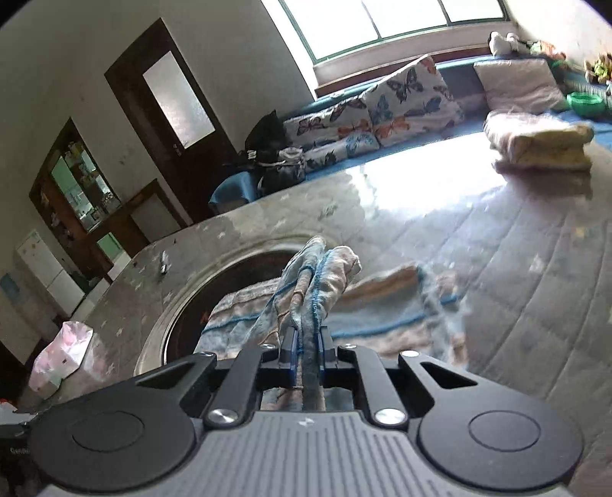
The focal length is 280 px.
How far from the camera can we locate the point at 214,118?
2.083m

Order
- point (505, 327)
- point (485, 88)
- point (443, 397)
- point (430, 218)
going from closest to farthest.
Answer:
point (443, 397) < point (505, 327) < point (430, 218) < point (485, 88)

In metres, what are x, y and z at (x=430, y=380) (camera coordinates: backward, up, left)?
(-0.069, -0.033, -0.035)

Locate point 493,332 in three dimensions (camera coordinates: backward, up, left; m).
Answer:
(-0.174, -0.050, -0.141)

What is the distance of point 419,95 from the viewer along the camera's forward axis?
4.779 feet

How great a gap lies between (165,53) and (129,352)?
278.7 centimetres

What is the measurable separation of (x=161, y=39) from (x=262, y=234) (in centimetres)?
254.8

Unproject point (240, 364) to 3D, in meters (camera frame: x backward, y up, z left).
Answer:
(-0.085, -0.032, 0.020)

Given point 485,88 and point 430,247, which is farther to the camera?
point 485,88

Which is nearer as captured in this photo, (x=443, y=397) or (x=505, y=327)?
(x=443, y=397)

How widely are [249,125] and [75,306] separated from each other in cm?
390.8

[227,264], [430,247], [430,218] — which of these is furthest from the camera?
[227,264]

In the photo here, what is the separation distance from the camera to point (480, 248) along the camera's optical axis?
0.241 metres

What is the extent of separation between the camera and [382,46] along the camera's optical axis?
1.908 meters

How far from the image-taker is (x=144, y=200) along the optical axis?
8.290 feet

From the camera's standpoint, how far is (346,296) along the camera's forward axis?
0.245m

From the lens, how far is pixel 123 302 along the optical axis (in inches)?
21.89

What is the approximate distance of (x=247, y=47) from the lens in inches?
64.72

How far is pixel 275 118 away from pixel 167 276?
66.60 inches

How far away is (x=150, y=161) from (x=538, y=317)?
3.070m

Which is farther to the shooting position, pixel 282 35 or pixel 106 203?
pixel 106 203

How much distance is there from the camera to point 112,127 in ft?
7.300

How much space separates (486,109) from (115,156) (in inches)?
135.50
